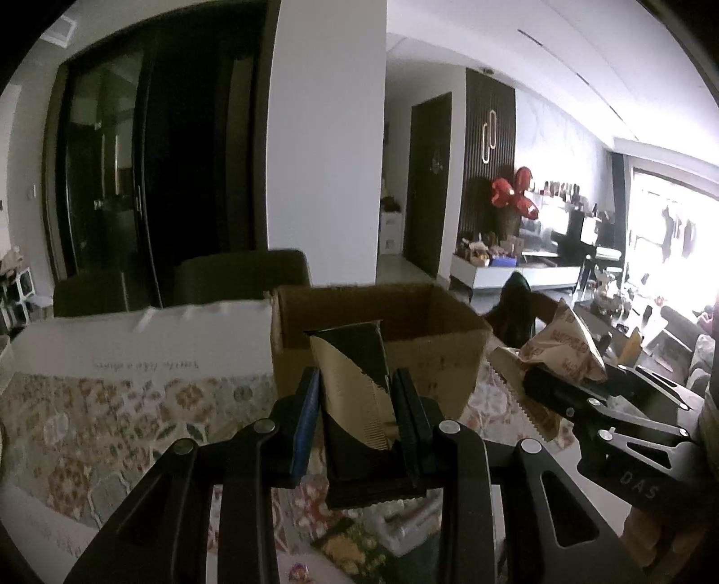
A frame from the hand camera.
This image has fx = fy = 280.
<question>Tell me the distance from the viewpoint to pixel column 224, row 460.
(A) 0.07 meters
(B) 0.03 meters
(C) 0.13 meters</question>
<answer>A</answer>
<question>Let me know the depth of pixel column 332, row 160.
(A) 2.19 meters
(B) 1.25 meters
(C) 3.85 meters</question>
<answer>B</answer>
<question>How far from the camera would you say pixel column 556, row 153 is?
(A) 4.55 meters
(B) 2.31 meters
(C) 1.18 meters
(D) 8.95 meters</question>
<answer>B</answer>
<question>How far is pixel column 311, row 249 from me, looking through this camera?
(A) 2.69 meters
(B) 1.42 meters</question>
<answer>B</answer>
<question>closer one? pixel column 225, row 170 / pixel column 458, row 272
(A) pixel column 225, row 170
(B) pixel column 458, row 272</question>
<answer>A</answer>
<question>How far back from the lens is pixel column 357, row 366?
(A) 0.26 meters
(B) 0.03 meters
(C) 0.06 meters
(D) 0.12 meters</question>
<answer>D</answer>
